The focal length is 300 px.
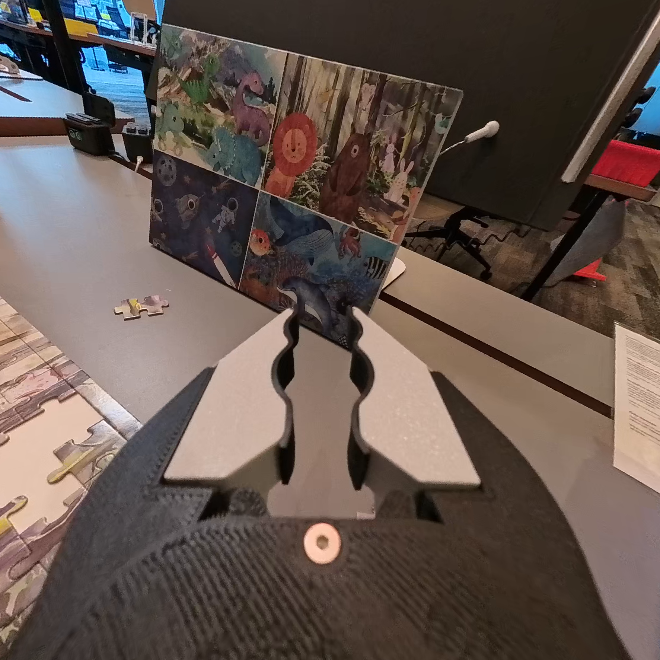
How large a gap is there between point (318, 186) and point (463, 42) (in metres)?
0.150

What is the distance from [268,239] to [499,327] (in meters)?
0.308

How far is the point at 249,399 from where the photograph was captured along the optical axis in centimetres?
8.1

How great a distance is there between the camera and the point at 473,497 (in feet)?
0.199

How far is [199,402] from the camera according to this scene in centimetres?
8.0

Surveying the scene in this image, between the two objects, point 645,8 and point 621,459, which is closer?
point 645,8

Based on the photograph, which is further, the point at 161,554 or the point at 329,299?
the point at 329,299

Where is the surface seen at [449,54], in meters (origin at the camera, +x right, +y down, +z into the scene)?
(0.093, -0.216, 0.242)

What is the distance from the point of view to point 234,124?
29.4 cm

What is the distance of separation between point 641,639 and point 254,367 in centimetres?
27.3

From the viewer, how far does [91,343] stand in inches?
10.00

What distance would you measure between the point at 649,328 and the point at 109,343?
282.7 cm

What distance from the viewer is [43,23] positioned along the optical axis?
2.824 meters

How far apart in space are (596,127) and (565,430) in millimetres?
246

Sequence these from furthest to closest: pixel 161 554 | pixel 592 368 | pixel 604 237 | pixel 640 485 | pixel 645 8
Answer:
pixel 604 237 → pixel 592 368 → pixel 640 485 → pixel 645 8 → pixel 161 554

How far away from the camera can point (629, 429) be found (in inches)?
11.61

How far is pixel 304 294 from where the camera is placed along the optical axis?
12.26 inches

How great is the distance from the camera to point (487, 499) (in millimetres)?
60

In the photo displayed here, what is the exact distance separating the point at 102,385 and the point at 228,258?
178 millimetres

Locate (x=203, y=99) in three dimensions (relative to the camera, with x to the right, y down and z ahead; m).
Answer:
(-0.127, -0.229, 0.300)

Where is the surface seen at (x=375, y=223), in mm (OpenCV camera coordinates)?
(38, -93, 264)

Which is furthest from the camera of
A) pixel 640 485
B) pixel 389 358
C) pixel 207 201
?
pixel 207 201

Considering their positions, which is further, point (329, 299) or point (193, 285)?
point (193, 285)
